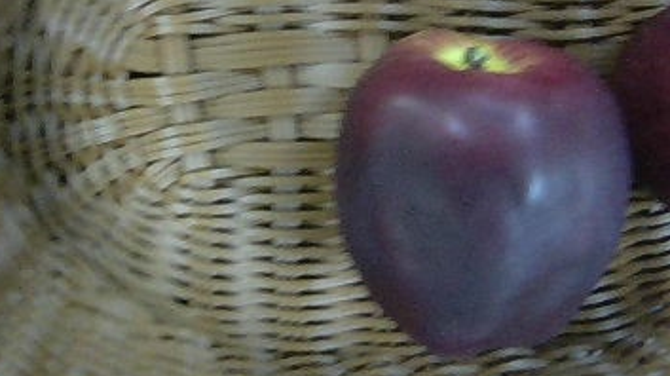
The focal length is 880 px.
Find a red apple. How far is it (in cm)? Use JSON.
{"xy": [481, 154], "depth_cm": 22.2}
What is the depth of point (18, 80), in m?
0.273
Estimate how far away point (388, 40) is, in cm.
28.4
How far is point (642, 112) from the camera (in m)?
0.264
